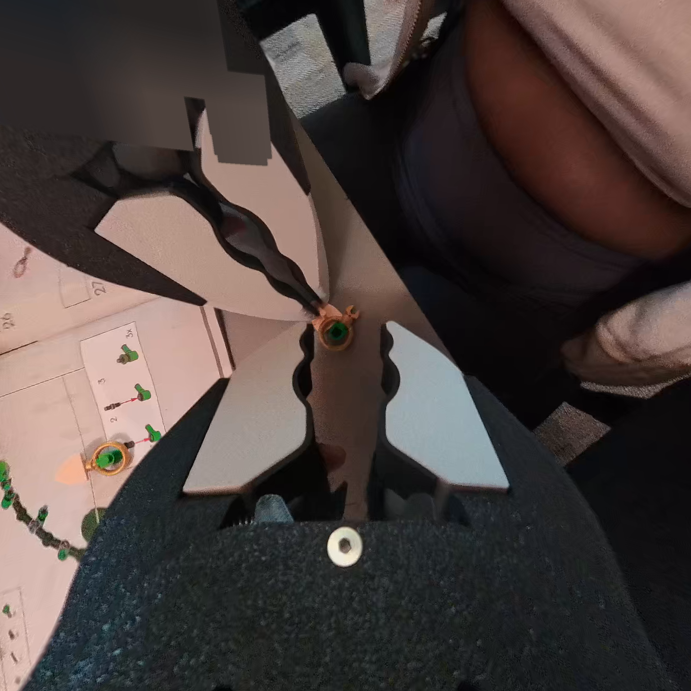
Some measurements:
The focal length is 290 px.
The point at (472, 231) and the point at (565, 536): distance?
[A] 9 inches [B] 13 inches
[A]
What's the camera's distance to the point at (54, 223)?
[A] 10 inches [B] 6 inches [C] 3 inches
[C]
Taking depth into account, what's the distance between the point at (320, 618) and the point at (251, 482)?
1 inch
Tell me if the point at (87, 436) is beyond 3.1 inches from the camera.
[A] No [B] Yes
[B]
Does the camera see the point at (472, 231) at a greater distance than the point at (529, 436)?
[A] Yes [B] No
[A]
